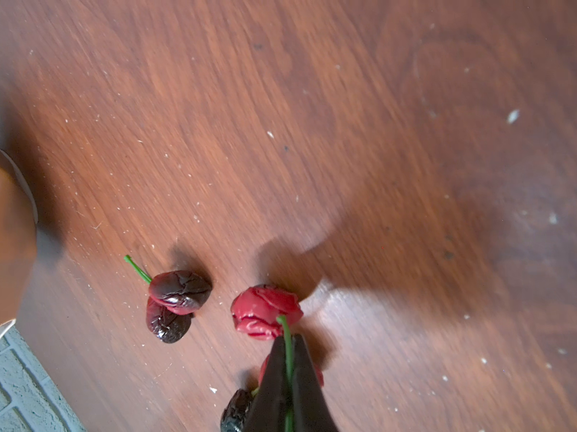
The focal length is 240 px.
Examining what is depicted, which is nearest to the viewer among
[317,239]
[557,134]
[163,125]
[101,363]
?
[557,134]

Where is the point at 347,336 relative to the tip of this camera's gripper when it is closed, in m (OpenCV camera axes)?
(0.028, 0.004, 0.018)

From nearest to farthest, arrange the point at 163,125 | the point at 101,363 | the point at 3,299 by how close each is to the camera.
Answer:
1. the point at 163,125
2. the point at 3,299
3. the point at 101,363

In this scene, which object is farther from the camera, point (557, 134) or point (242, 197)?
point (242, 197)

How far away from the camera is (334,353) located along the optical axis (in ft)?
0.396

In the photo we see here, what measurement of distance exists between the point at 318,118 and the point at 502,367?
0.342 ft

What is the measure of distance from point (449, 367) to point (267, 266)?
84mm

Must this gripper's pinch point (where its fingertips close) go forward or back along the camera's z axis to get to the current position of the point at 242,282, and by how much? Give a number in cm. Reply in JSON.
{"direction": "forward", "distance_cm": 4.0}

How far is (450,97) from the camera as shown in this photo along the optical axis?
0.220 feet

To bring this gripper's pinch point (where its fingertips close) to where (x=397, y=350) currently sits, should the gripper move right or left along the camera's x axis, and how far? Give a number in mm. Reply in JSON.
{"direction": "right", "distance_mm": 47}

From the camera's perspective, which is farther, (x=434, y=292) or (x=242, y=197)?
(x=242, y=197)

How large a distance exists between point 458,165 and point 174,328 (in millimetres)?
173

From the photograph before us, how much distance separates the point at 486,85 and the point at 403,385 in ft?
0.365

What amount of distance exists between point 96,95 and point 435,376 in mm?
218

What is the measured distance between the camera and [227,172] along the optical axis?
0.114 metres

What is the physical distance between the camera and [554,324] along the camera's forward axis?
2.92 inches

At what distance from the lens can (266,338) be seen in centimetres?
10.5

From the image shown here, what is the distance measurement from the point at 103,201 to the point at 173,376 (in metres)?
0.160

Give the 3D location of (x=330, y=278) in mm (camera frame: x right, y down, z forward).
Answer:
(18, 26, 107)

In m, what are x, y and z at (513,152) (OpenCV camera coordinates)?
(0.061, -0.016, 0.065)

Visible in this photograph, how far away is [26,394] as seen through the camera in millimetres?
605

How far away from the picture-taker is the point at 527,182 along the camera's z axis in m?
0.066

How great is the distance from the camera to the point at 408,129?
0.074m

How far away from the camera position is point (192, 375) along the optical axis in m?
0.206

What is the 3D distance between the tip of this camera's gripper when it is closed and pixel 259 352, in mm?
65

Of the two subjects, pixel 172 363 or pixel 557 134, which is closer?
pixel 557 134

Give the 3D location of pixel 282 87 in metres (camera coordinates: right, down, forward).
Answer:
(-0.002, -0.044, 0.088)
